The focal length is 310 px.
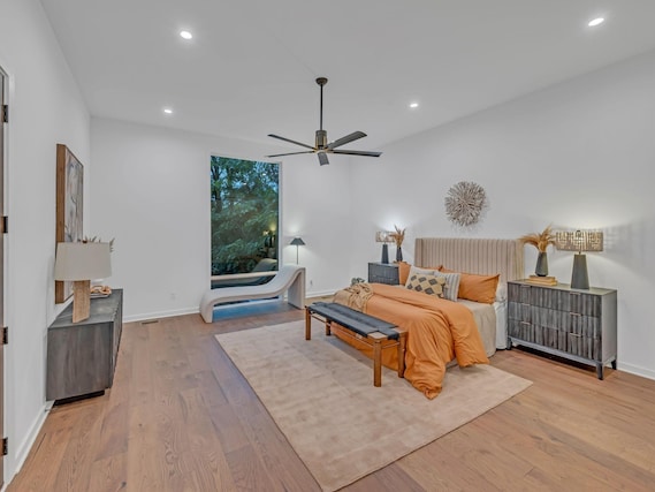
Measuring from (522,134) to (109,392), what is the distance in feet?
18.0

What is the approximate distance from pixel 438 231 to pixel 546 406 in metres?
3.09

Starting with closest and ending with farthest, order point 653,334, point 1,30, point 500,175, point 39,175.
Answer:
point 1,30
point 39,175
point 653,334
point 500,175

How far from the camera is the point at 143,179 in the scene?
16.0 ft

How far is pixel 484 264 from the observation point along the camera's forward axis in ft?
14.8

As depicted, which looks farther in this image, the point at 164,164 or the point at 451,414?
the point at 164,164

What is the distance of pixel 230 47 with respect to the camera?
114 inches

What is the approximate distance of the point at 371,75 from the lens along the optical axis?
349cm

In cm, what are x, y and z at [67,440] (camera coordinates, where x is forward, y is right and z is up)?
(205, -180, -134)

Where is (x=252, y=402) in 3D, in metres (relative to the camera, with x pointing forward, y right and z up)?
(2.61, -0.64, -1.33)

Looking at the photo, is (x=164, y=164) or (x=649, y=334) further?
(x=164, y=164)

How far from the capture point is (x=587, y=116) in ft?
11.9

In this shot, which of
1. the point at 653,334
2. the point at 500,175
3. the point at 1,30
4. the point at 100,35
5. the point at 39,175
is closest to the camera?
the point at 1,30

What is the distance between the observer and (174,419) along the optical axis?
2332 millimetres

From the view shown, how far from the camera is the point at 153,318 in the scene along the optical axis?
4.92 m

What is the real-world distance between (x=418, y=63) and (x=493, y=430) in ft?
11.1

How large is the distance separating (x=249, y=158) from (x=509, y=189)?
4357 mm

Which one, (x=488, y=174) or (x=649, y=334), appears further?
(x=488, y=174)

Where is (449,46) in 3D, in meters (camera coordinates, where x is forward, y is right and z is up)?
(2.99, 1.14, 1.88)

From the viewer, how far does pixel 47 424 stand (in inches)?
87.2

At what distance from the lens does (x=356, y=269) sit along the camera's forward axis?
23.5ft

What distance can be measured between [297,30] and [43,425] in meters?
3.73

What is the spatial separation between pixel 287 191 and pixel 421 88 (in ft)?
10.8
